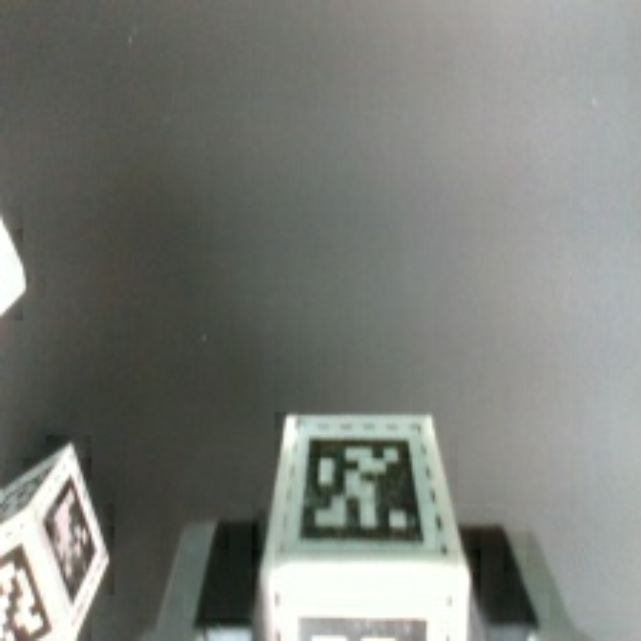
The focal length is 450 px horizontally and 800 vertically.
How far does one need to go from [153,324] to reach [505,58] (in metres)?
0.136

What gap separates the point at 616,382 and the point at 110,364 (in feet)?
0.633

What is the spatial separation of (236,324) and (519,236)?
106 millimetres

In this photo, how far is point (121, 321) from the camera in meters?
0.164

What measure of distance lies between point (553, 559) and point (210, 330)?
14.8 centimetres

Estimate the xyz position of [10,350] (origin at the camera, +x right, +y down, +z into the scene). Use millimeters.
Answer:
(-114, 7, 163)

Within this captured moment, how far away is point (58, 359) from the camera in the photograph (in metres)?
0.165

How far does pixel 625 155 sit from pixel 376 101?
0.092m

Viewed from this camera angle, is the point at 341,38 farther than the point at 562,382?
No

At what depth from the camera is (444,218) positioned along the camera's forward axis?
0.542 feet

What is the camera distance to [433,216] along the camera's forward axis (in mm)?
165

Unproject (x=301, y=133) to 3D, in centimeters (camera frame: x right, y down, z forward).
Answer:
(-0.8, -3.6, 15.8)

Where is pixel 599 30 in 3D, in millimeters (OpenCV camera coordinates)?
(96, -56, 159)

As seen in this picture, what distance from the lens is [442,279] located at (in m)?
0.168

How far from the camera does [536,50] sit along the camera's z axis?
0.159 metres

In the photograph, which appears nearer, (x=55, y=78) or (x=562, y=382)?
(x=55, y=78)

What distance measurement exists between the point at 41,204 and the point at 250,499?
0.095 metres

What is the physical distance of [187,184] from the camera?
15.9 centimetres

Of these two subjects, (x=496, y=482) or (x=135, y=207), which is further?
(x=496, y=482)

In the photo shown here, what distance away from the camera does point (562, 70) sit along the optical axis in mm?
160

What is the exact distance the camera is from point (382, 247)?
0.542 ft
